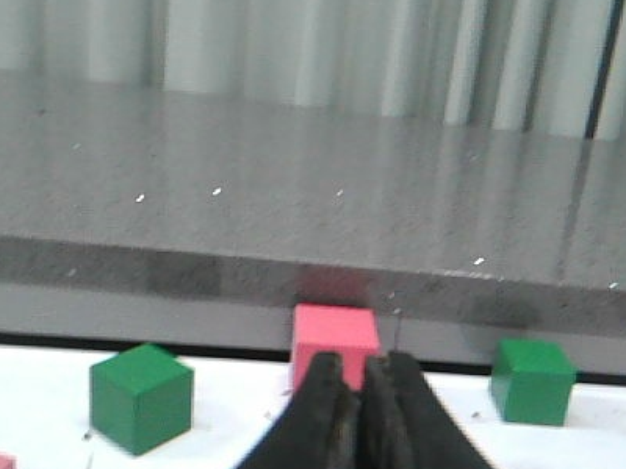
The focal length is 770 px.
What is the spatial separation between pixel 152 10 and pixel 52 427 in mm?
818

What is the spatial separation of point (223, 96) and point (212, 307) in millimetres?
642

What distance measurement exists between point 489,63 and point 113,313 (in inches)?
32.09

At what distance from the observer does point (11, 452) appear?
50.2cm

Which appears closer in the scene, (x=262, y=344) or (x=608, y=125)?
(x=262, y=344)

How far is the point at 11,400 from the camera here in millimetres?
552

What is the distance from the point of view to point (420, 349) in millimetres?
633

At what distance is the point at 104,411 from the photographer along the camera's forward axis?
0.51 meters

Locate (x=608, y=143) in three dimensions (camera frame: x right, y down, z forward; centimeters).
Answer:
(47.8, -14.8, 121.5)

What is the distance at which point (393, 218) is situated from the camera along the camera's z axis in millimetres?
722

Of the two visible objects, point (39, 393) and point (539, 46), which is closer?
point (39, 393)

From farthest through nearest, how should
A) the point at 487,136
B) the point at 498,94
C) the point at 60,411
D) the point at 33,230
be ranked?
1. the point at 498,94
2. the point at 487,136
3. the point at 33,230
4. the point at 60,411

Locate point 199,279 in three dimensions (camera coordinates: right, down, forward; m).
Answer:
(-0.088, 0.035, 0.605)

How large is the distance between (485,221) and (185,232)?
29.6 cm

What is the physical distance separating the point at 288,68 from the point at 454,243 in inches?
24.00

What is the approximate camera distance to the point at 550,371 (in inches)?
22.11

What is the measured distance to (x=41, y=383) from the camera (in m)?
0.57

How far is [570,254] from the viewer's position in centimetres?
67.7

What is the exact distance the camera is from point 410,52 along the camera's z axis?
1.18 metres

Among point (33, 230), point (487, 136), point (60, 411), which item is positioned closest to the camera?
point (60, 411)

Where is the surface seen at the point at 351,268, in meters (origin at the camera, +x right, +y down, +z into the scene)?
(0.030, 0.026, 0.600)

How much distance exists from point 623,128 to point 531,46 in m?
0.22
